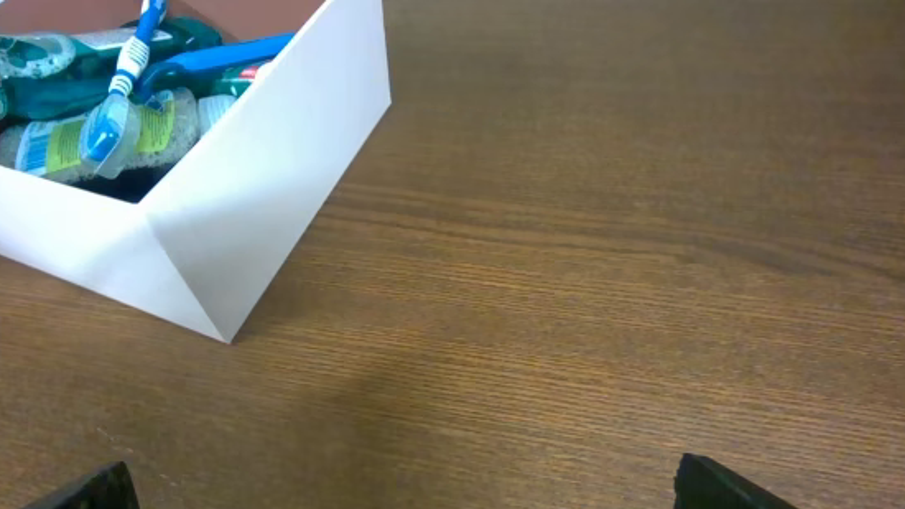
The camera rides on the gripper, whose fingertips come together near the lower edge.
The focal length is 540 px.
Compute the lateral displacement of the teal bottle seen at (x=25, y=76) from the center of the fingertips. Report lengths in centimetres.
I need to move sideways to line up with the teal bottle seen at (x=25, y=76), and the move is 18.0 centimetres to the left.

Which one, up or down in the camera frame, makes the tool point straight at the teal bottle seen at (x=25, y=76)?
Going by the hand-eye camera, the hand must shift toward the teal bottle seen at (x=25, y=76) up.

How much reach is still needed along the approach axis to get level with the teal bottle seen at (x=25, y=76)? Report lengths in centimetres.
Measured along the approach axis, the fingertips are short of the teal bottle seen at (x=25, y=76) by 20.5 centimetres.

